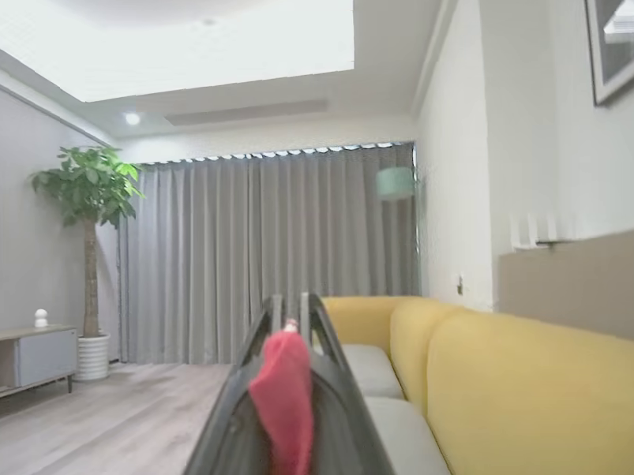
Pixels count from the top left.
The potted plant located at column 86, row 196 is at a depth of 2.96 m.
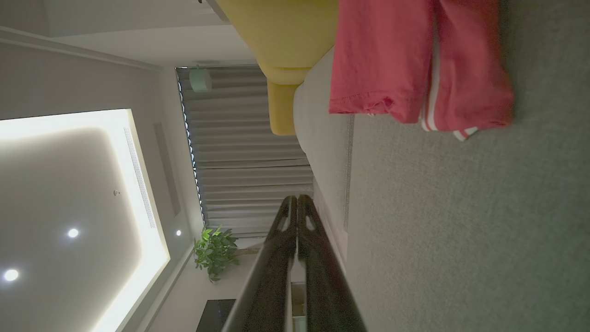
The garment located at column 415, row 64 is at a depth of 0.14 m.
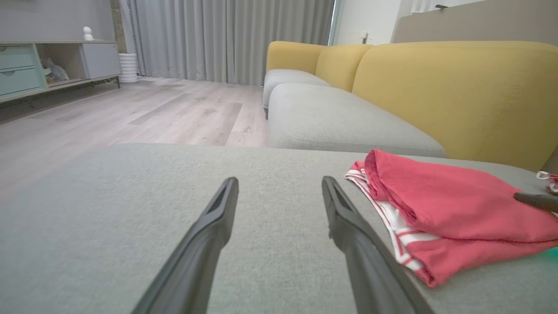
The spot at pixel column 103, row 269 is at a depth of 0.17 m.
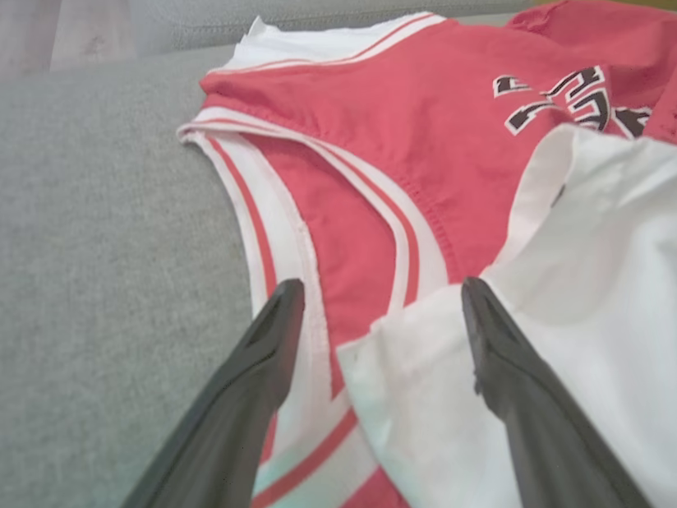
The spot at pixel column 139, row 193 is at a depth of 0.16 m.
